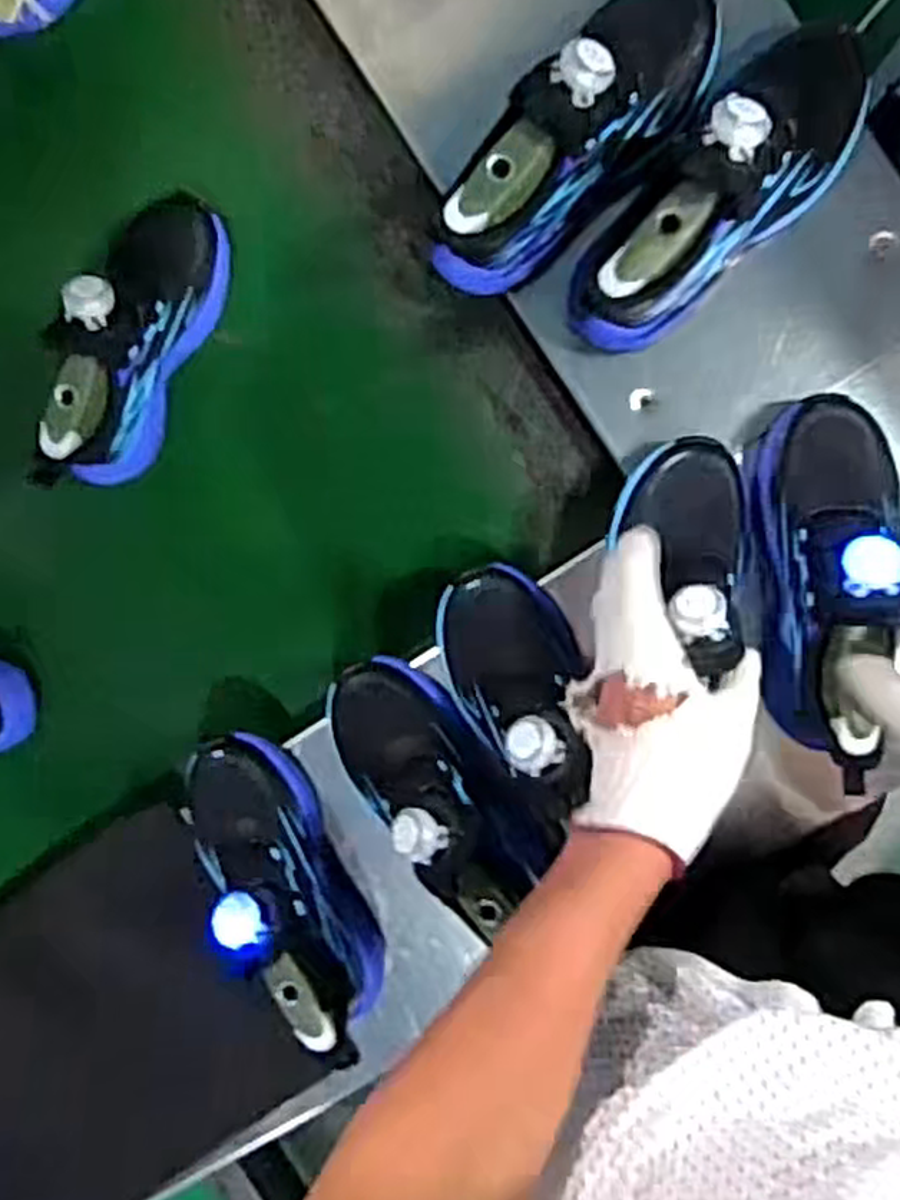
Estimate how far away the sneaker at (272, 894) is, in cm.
66.3
